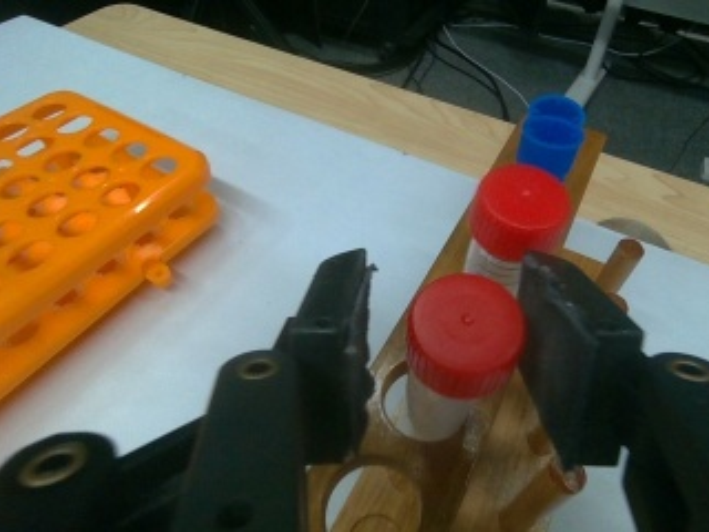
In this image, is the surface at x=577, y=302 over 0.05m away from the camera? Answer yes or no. yes
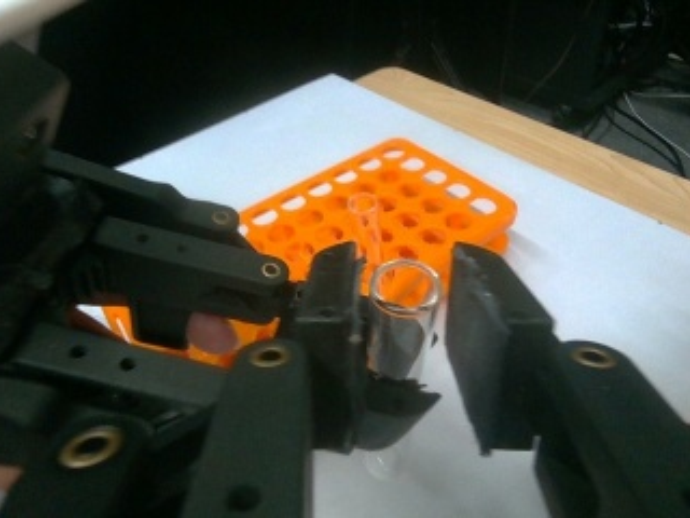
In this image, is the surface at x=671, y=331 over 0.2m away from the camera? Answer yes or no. yes
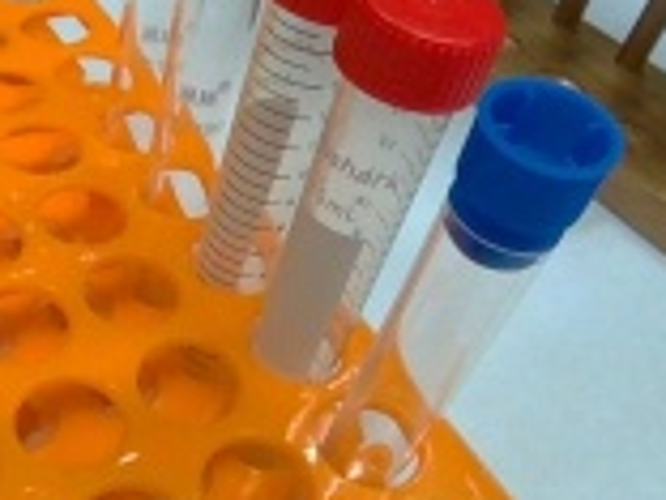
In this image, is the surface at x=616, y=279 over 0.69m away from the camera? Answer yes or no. no
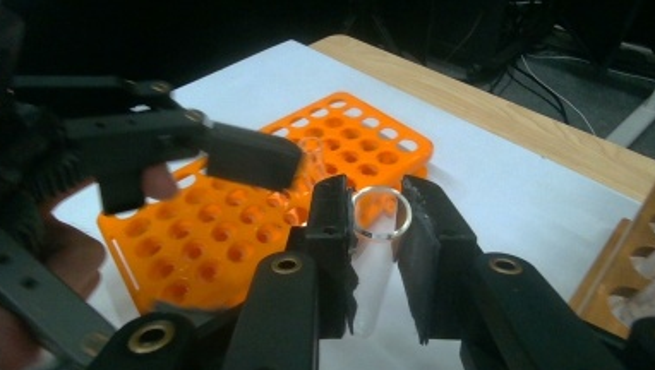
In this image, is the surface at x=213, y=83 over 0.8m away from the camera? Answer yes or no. no
